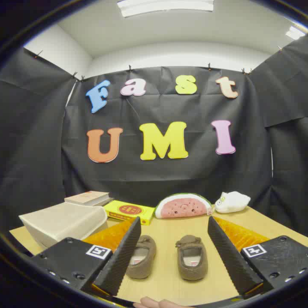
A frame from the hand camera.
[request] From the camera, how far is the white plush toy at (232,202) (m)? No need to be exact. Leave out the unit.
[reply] 0.57
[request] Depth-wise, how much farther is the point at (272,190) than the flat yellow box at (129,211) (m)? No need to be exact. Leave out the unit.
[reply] 0.16
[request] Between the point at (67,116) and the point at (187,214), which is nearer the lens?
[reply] point at (187,214)
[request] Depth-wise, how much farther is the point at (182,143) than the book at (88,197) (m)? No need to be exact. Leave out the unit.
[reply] 0.30
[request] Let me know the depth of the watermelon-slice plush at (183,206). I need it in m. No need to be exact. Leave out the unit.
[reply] 0.62
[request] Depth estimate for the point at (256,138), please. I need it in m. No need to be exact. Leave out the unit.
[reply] 0.88
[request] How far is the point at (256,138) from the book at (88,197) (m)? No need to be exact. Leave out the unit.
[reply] 1.28
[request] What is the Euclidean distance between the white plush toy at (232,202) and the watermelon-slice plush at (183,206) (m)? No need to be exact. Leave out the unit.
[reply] 0.25
